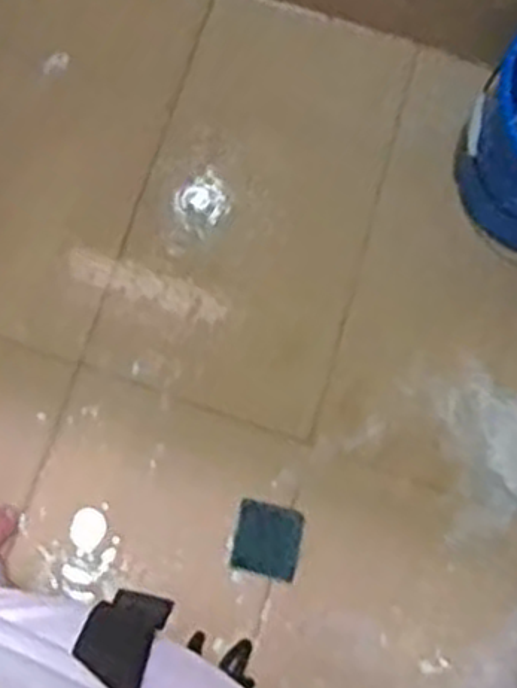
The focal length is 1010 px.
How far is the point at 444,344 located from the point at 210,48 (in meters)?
0.51

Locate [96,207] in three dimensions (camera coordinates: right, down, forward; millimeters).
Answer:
(-213, -178, 1314)

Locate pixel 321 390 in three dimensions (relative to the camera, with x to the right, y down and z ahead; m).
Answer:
(0.077, 0.057, 1.313)

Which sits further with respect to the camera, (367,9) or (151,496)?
(367,9)

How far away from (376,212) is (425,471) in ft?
1.11

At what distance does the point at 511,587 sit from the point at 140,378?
0.50 metres

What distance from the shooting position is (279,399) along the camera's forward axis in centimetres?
130.9

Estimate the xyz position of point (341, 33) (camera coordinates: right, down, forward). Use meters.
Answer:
(0.121, -0.440, 1.417)

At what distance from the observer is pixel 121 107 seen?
1.35 meters

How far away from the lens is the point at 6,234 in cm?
129.3

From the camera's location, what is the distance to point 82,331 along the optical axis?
4.204ft

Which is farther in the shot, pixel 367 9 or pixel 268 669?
pixel 367 9

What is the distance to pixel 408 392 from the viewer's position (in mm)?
1317

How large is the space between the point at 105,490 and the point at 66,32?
2.043ft

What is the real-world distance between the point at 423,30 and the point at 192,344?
0.55 m

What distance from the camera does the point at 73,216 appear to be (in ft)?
4.29

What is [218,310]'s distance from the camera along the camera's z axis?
1.32 meters

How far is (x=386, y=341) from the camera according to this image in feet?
4.35

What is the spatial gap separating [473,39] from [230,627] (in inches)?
32.94

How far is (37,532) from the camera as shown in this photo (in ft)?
4.01
